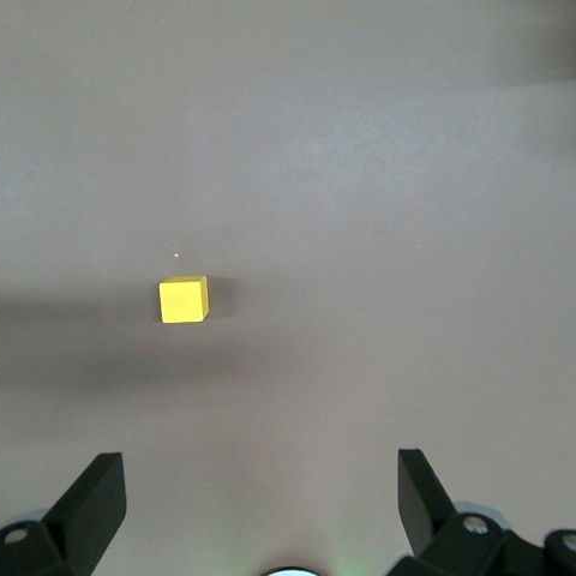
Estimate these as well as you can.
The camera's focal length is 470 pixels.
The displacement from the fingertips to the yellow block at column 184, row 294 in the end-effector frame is 11.2 cm left, 1.0 cm up and 38.5 cm forward.
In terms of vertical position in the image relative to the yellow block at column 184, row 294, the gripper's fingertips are further down.
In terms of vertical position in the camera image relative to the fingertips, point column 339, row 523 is further down.
